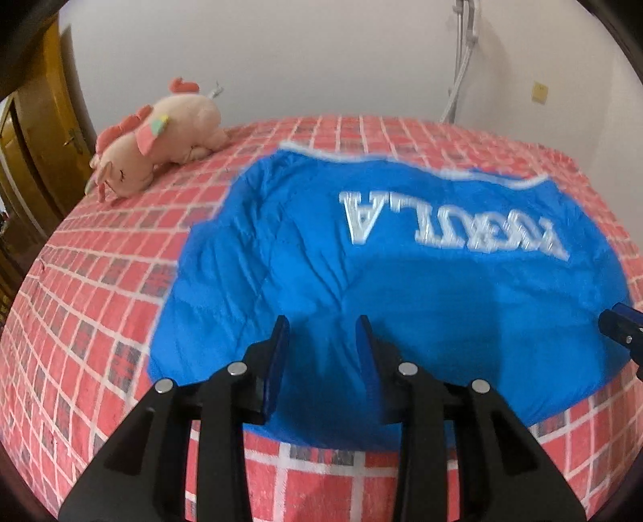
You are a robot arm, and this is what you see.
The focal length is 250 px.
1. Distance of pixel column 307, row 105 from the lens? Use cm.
81.3 cm
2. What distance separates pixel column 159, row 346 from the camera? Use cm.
12.8 cm
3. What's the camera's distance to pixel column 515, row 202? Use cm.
19.4 cm
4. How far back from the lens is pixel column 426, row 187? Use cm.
20.1 cm
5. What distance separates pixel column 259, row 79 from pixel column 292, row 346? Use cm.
100.1 cm
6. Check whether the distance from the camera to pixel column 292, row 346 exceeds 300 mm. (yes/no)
no
